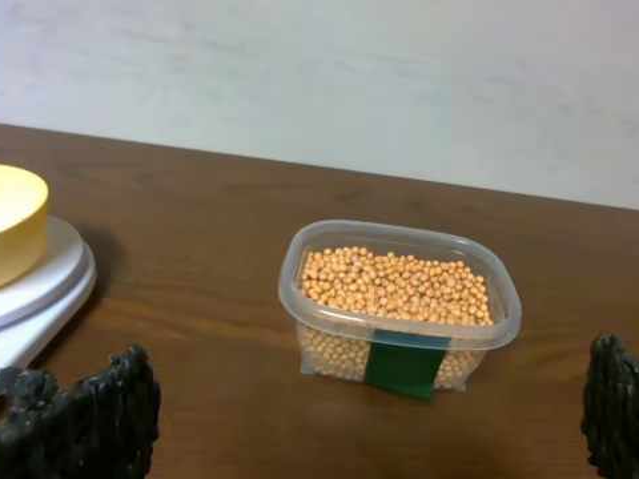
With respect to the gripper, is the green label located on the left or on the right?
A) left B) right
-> B
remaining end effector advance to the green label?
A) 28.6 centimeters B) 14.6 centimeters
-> B
